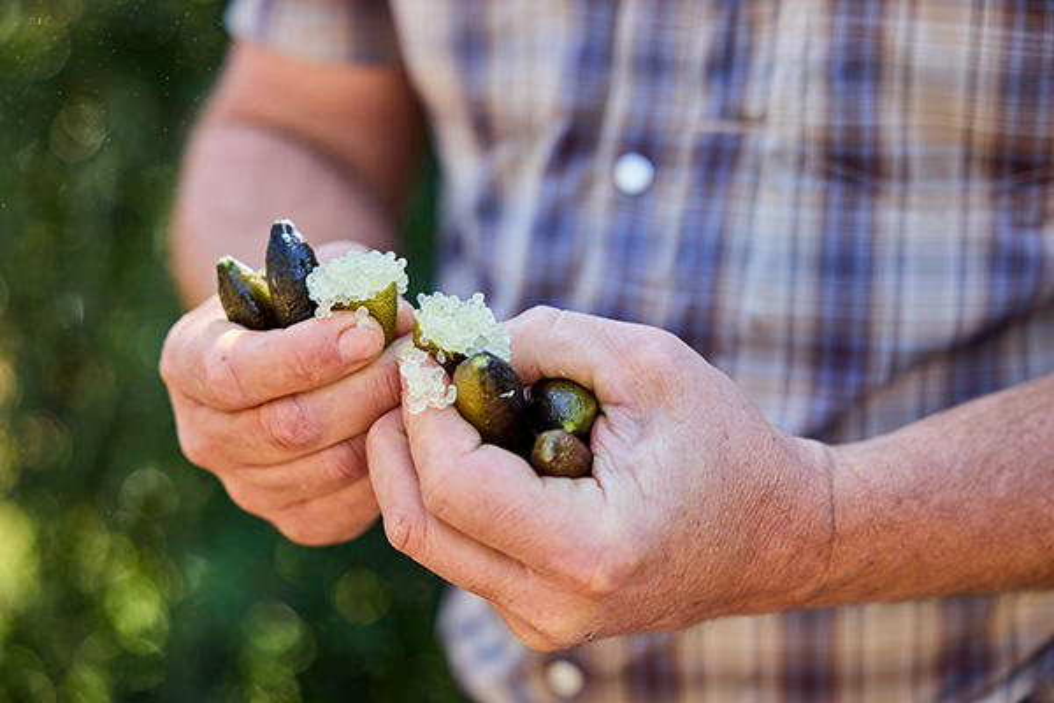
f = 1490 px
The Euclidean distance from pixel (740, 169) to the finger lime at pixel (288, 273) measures 23 cm.
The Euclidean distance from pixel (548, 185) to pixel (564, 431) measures 22 cm.
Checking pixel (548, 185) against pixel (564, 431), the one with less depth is pixel (564, 431).
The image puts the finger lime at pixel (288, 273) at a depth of 53 cm.
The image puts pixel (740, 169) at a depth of 65 cm.
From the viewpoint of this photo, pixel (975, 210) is 63 cm away.
